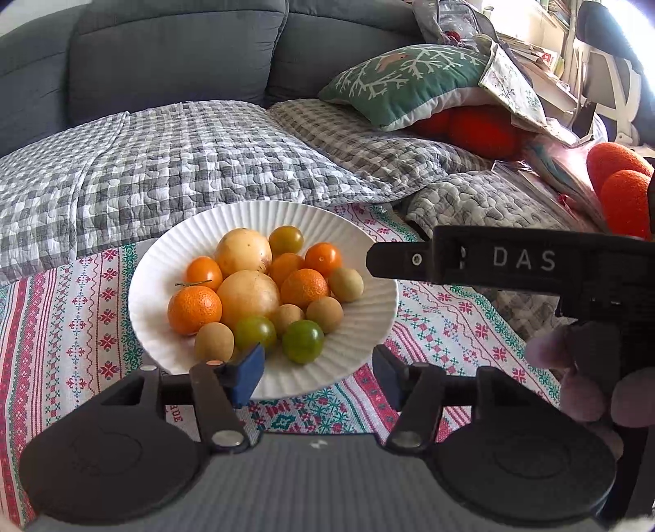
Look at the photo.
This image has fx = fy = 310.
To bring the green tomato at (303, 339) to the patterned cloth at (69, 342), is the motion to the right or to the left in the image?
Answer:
left
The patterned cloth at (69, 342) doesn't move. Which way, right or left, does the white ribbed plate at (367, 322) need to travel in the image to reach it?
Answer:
left
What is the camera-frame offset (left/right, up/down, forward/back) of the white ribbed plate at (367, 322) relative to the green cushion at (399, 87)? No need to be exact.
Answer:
left by 98mm, down by 346mm, back by 199mm
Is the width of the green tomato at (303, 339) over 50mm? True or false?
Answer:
false
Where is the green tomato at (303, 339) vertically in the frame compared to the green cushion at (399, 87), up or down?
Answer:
down
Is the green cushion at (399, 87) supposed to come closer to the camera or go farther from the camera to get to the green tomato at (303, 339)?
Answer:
closer
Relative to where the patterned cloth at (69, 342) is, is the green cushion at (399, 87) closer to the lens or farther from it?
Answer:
farther
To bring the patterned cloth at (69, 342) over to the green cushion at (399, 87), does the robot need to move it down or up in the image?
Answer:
up
